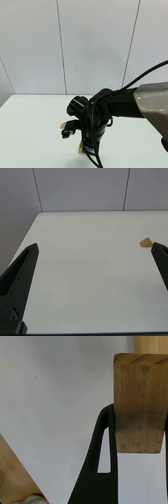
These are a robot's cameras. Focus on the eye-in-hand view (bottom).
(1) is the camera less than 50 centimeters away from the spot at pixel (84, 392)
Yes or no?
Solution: yes
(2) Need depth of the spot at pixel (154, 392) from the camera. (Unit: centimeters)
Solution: around 10.5 centimeters
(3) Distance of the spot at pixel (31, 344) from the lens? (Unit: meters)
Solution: around 0.207 meters
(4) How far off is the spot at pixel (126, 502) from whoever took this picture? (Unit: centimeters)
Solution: around 32.3 centimeters
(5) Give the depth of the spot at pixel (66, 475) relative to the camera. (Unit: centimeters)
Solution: around 29.2 centimeters
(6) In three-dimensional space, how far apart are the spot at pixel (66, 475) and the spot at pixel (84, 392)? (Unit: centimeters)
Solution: around 13.0 centimeters
